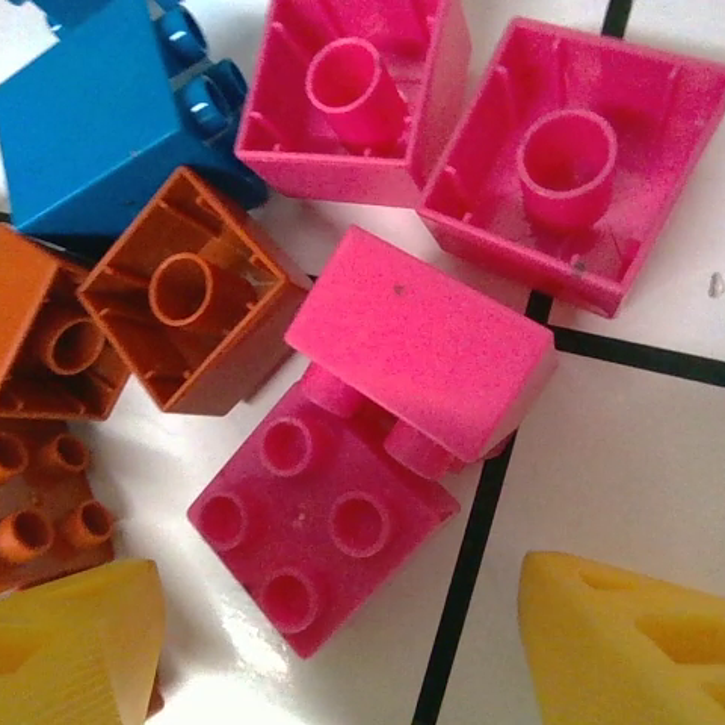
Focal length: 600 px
Input: Please report the distance between the fingertips and the stud-up pink brick. (Unit: cm) Tell me briefly.
Output: approx 1.1 cm
